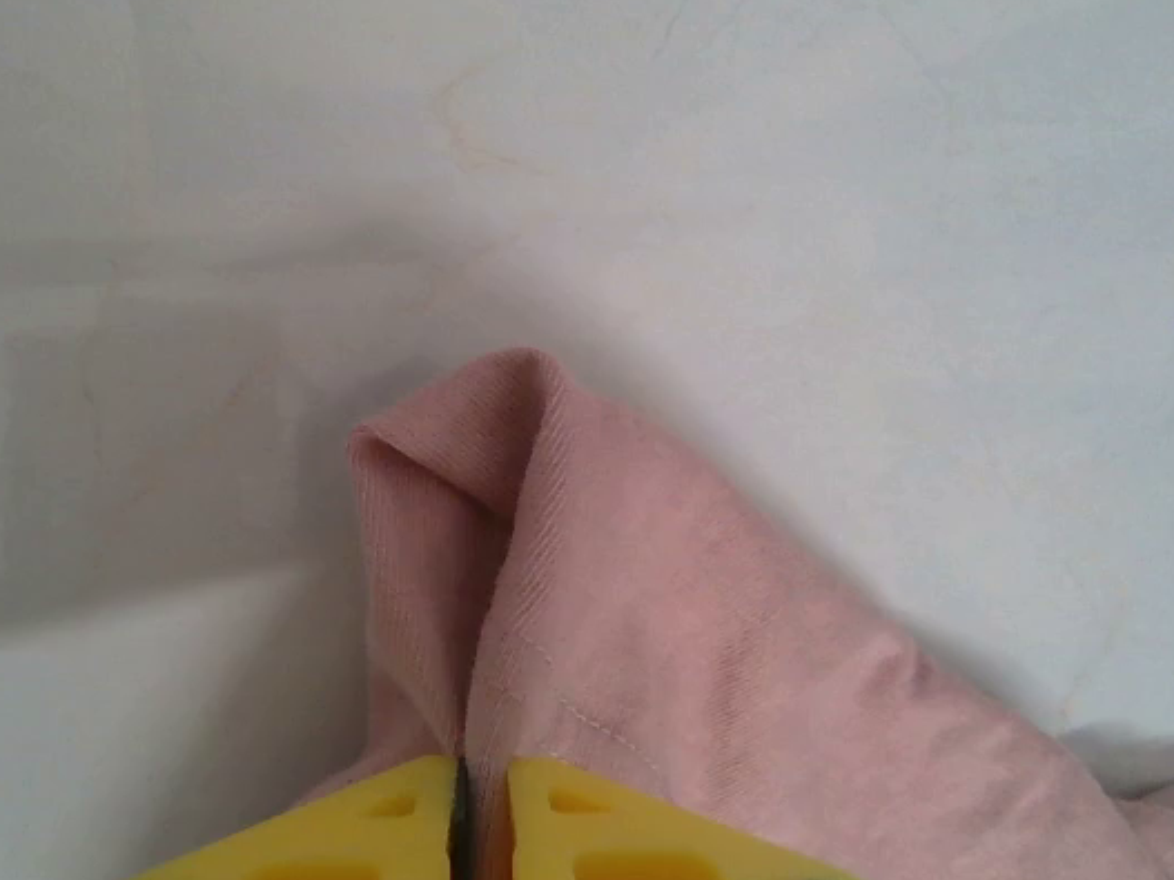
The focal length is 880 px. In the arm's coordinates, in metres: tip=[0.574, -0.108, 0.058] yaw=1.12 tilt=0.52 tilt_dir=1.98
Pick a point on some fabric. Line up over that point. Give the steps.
Fabric: pixel (584, 600)
Spot straight below the gripper: (422, 732)
Gap right in the picture ≈ 0.022 m
Gap up in the picture ≈ 0.016 m
Picture right, in the arm's axes = (cos(yaw), sin(yaw)) = (cos(1.12), sin(1.12)) = (0.436, 0.900)
Picture up, in the arm's axes = (-sin(yaw), cos(yaw)) = (-0.900, 0.436)
Move = gap right * picture right + gap up * picture up = 0.022 * (0.436, 0.900) + 0.016 * (-0.900, 0.436) = (-0.005, 0.027) m
Goal = tip + move = (0.574, -0.108) + (-0.005, 0.027) = (0.569, -0.081) m
Distance to move = sqrt((-0.005)^2 + 0.027^2) = 0.027 m
Already lined up (within 0.02 m)? 0.027 >= 0.02, so no
